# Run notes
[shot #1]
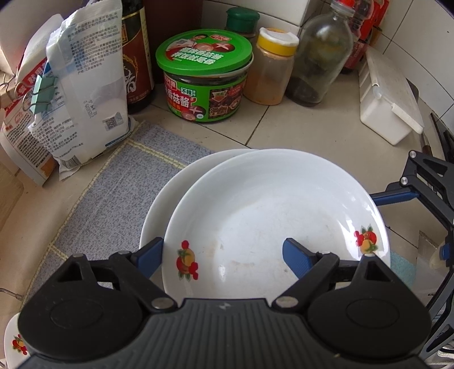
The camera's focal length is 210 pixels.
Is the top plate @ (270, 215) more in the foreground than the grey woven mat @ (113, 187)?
yes
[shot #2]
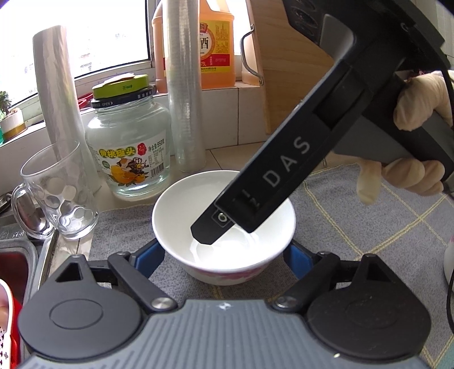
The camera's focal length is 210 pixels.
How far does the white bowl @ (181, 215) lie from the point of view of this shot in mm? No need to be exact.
about 183 mm
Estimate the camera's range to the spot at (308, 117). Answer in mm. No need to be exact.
about 64 mm
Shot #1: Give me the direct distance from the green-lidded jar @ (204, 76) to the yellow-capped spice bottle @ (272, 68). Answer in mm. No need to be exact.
about 93 mm
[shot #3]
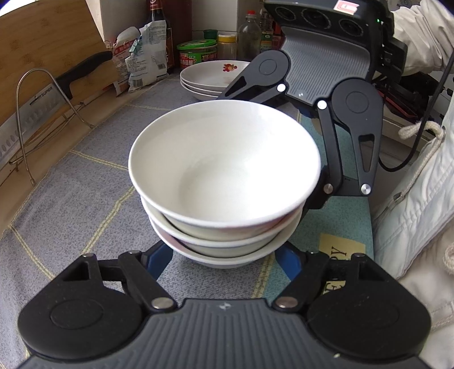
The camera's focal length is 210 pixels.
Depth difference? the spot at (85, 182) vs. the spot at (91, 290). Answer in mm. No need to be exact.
about 159 mm
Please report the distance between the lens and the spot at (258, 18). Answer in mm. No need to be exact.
about 487 mm
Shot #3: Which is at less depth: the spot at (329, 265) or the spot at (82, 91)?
the spot at (329, 265)
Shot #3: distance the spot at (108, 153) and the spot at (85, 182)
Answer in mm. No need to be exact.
about 57 mm
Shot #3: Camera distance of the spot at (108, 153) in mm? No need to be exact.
about 256 mm
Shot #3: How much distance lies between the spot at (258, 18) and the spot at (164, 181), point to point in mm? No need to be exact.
about 652 mm
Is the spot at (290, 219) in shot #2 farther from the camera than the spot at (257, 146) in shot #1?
no
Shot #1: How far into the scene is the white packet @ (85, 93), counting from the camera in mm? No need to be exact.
about 143 mm
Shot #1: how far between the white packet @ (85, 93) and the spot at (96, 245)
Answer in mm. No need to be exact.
about 138 mm
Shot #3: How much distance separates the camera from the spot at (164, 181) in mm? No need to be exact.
about 131 mm
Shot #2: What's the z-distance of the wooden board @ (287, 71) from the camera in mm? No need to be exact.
about 266 mm
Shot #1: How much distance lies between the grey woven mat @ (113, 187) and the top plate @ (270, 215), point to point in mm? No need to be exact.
about 150 mm
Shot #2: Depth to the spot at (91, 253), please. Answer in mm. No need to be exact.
about 182 mm
